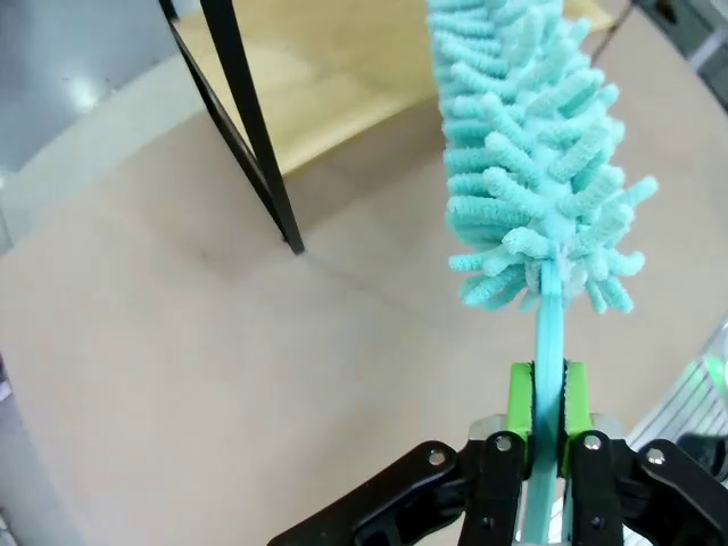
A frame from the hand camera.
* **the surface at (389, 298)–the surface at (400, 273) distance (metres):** 0.03
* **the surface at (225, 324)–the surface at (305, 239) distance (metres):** 0.12
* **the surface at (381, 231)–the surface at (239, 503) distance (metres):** 0.31
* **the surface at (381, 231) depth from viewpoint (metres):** 0.44
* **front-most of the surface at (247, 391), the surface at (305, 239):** surface at (247, 391)
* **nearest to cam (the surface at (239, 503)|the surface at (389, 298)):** surface at (239, 503)
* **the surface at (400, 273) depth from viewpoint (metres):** 0.44
